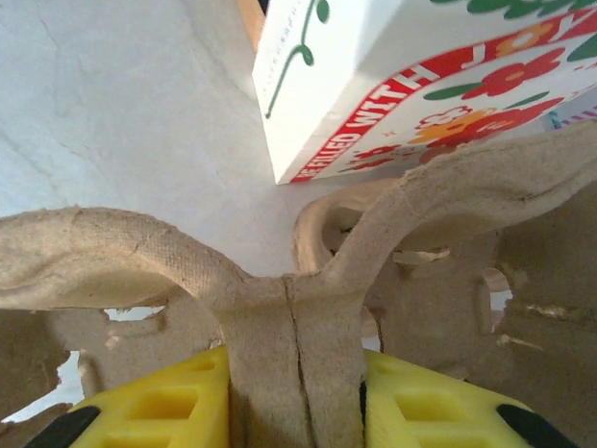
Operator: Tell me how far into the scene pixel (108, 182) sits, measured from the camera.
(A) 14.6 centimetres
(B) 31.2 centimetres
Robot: (B) 31.2 centimetres
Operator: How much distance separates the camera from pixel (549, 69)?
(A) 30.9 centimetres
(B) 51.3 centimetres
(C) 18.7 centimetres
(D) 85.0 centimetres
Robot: (C) 18.7 centimetres
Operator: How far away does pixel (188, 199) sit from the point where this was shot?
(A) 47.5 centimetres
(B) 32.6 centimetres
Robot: (B) 32.6 centimetres
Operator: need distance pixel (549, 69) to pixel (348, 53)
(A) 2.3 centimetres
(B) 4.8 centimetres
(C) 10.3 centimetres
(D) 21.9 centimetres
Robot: (C) 10.3 centimetres
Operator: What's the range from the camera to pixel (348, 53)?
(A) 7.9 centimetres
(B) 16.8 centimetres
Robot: (B) 16.8 centimetres
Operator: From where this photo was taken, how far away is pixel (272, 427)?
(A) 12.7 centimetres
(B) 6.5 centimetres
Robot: (B) 6.5 centimetres
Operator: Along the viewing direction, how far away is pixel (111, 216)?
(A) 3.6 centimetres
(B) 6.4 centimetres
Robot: (B) 6.4 centimetres
